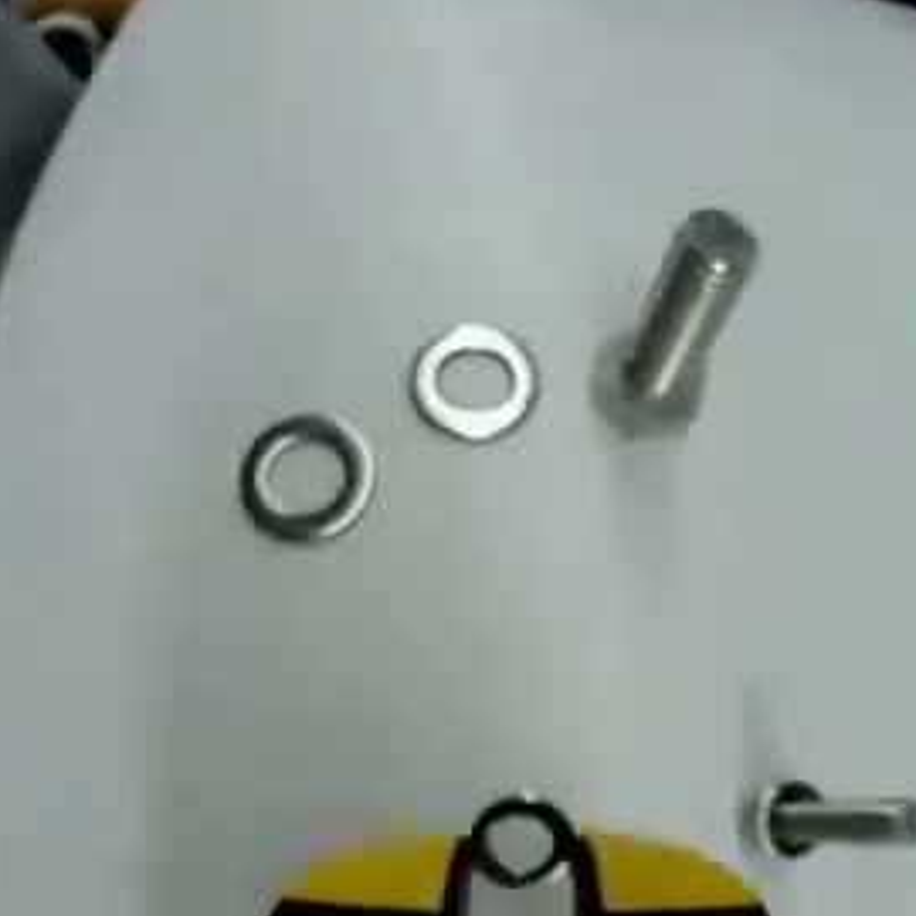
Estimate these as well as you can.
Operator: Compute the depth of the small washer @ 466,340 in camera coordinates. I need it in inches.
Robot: 7.9
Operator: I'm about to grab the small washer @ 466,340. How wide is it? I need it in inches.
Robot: 1.3
